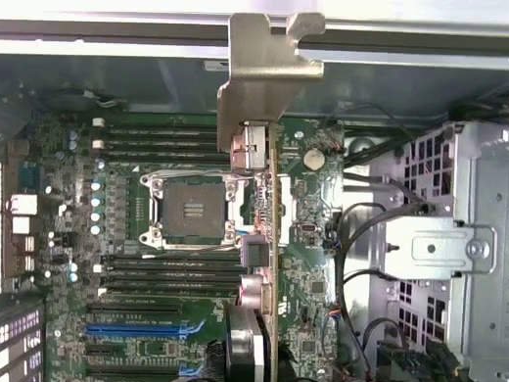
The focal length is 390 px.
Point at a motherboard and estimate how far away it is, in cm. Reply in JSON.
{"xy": [147, 211], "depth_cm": 36.4}
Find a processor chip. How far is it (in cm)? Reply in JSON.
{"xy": [195, 208], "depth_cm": 36.3}
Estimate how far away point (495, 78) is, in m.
0.24
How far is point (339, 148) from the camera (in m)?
0.36
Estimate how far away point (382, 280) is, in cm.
38.7
